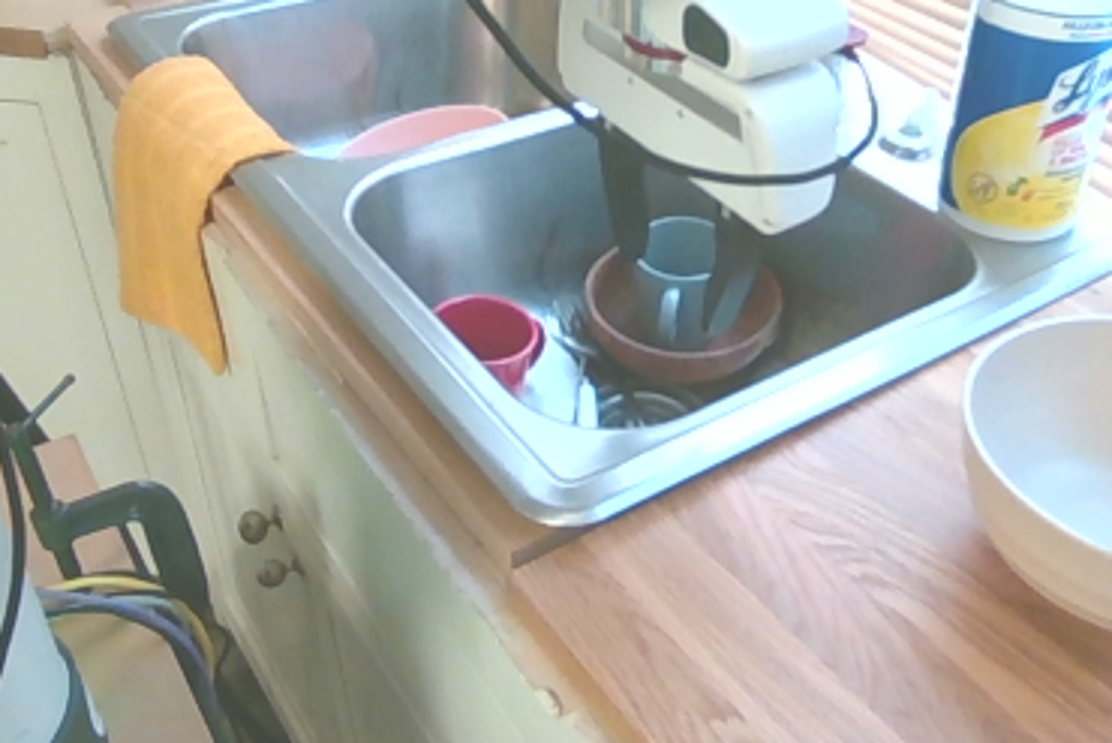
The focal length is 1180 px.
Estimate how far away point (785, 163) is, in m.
0.537
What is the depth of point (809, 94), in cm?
53.3
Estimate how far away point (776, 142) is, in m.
0.530
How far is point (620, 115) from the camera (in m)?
0.646
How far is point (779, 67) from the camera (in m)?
0.520
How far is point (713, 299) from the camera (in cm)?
64.1
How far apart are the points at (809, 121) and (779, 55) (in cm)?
3.7
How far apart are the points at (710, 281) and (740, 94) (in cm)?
13.3
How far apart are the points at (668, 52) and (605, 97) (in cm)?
8.7
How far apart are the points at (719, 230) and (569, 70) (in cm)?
14.1
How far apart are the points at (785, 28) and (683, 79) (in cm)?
7.9
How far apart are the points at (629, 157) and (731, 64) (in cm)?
16.0
